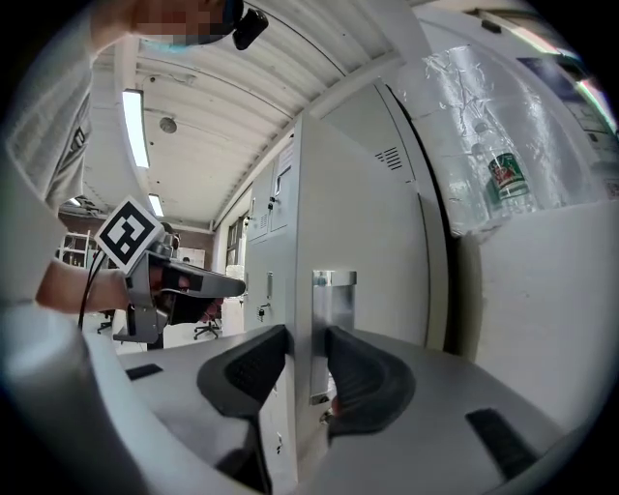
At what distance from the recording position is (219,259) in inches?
138.36

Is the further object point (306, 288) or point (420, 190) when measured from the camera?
point (420, 190)

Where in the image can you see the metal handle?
(333, 289)

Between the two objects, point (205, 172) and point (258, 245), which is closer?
point (258, 245)

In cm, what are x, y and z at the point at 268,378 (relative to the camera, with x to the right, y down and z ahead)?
(-2.6, 8.1, 7.5)

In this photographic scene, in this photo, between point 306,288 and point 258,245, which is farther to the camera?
point 258,245

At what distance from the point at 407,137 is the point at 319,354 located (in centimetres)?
42.0

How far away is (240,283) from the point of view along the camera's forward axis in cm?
19.6

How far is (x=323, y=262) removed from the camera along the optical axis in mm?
104

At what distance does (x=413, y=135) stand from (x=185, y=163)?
2868mm

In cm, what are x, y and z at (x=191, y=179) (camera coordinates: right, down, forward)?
(-214.0, -133.3, 208.9)

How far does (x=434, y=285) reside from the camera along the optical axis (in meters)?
0.20

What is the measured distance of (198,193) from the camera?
255.1cm

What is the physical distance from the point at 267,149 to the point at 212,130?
743mm

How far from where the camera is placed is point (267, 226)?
25.77 inches

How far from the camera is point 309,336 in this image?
0.312ft

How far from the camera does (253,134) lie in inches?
57.89

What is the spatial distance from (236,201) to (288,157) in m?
2.62
